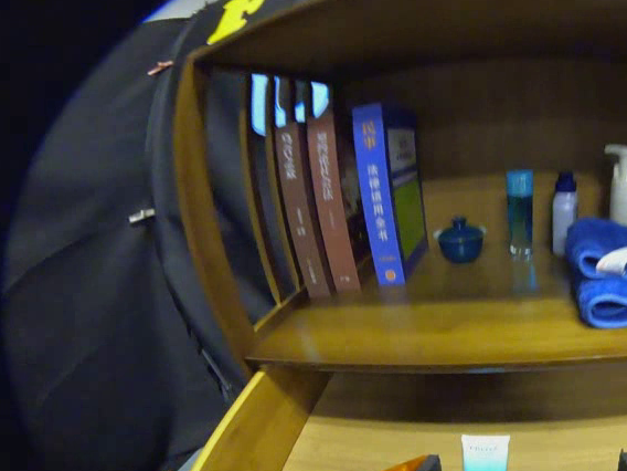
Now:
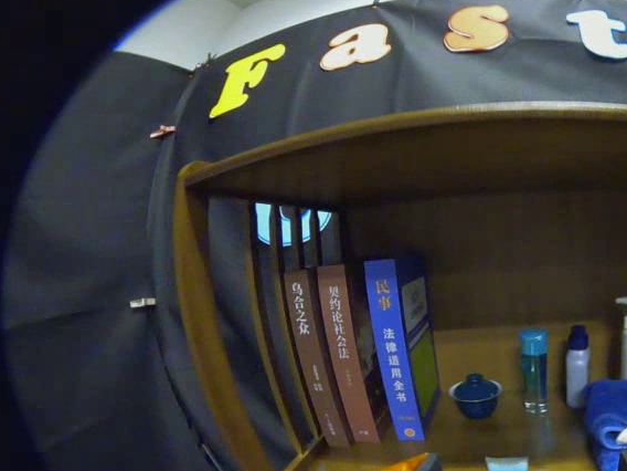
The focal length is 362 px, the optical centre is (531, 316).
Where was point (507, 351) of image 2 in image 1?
[494, 199]
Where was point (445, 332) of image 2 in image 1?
[433, 182]
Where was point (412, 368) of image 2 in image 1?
[395, 206]
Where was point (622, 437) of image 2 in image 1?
[601, 263]
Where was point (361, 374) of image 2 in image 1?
[344, 215]
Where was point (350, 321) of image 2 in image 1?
[336, 163]
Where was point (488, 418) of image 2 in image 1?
[472, 262]
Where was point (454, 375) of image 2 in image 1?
[440, 222]
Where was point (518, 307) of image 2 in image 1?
[506, 160]
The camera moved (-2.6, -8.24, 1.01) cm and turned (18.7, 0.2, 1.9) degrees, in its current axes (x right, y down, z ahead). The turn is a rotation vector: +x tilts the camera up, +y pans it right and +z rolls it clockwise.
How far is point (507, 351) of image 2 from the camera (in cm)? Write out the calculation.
In image 1: (494, 199)
Lens distortion: too large to triangulate
Depth by eye ≈ 58.5 cm
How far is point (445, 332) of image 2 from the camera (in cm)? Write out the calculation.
In image 1: (433, 182)
Lens distortion: too large to triangulate
Depth by eye ≈ 56.9 cm
